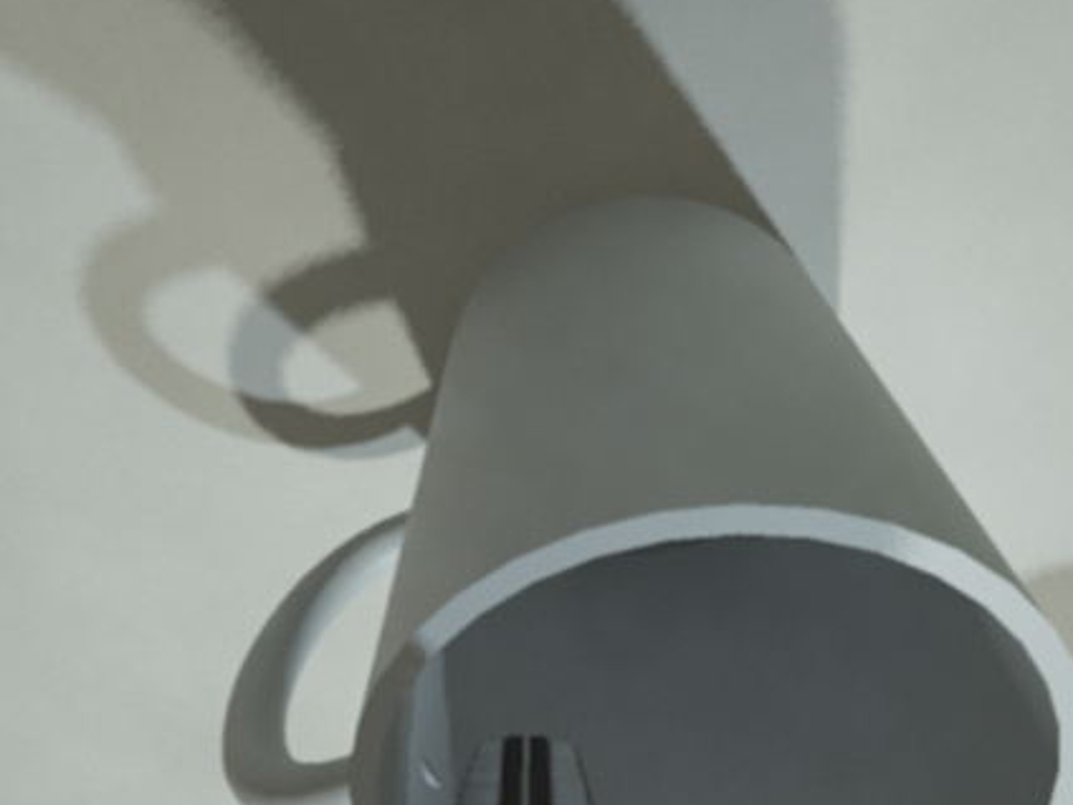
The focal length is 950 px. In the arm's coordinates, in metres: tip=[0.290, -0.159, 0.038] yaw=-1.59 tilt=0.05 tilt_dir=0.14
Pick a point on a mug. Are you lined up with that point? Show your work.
Mug: pixel (697, 674)
Going straight down, the gripper lands at: (537, 448)
Error right in the image ≈ 0.031 m
Error up in the image ≈ -0.024 m
Image right, in the arm's axes = (cos(yaw), sin(yaw)) = (cos(-1.59), sin(-1.59)) = (-0.019, -1.000)
Image up, in the arm's axes = (-sin(yaw), cos(yaw)) = (1.000, -0.019)
Move = error right × image right + error up × image up = 0.031 × (-0.019, -1.000) + (-0.024) × (1.000, -0.019) = (-0.025, -0.031) m
New position = tip + move = (0.290, -0.159) + (-0.025, -0.031) = (0.265, -0.190) m
Length of the move = √((-0.025)² + (-0.031)²) = 0.040 m
Lined up (within 0.02 m)? 0.040 ≥ 0.02, so no
